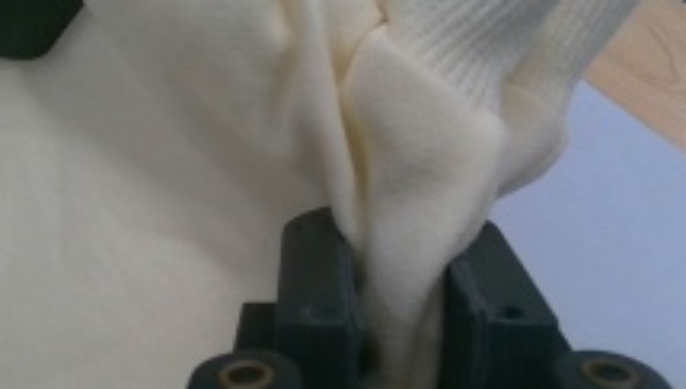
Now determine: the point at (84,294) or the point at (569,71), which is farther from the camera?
Depth comparison of the point at (84,294) and the point at (569,71): the farther is the point at (84,294).

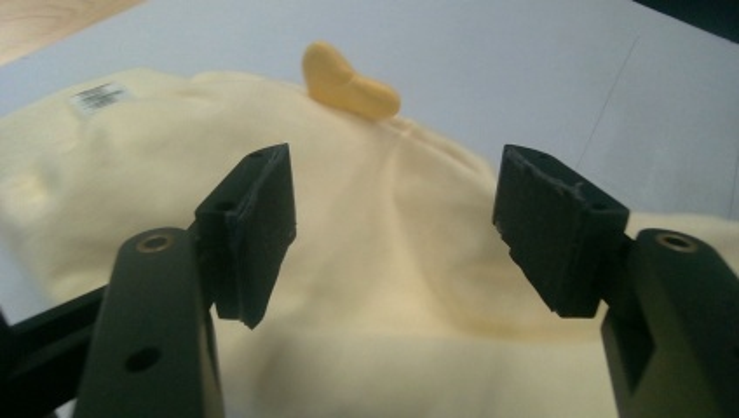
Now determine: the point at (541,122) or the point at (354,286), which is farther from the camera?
Depth comparison of the point at (541,122) and the point at (354,286): the farther is the point at (541,122).

